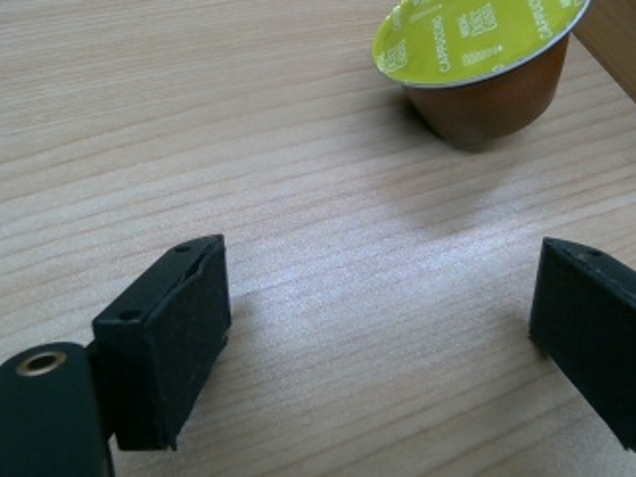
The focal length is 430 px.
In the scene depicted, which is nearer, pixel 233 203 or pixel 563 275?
pixel 563 275

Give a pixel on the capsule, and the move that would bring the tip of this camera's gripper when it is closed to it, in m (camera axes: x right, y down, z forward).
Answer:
(481, 64), offset (0.021, -0.047, -0.018)

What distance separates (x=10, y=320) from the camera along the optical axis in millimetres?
111

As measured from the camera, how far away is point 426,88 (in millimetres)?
102

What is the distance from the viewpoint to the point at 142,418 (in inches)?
2.64

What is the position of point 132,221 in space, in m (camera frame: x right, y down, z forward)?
(-0.052, -0.005, 0.123)

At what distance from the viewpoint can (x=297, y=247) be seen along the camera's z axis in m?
0.118

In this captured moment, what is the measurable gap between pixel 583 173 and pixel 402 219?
58mm

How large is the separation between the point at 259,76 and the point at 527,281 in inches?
4.25

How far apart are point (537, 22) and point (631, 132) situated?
0.066 meters

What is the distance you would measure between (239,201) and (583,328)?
0.090 meters

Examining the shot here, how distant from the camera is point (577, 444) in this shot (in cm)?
9.1

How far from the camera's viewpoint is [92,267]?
0.384ft

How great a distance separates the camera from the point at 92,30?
16.4 cm

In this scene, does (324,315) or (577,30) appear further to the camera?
(577,30)

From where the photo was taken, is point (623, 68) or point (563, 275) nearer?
point (563, 275)

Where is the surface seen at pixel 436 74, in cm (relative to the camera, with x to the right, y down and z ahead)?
(2.8, -3.9, 10.1)

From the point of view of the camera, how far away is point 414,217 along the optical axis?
121mm
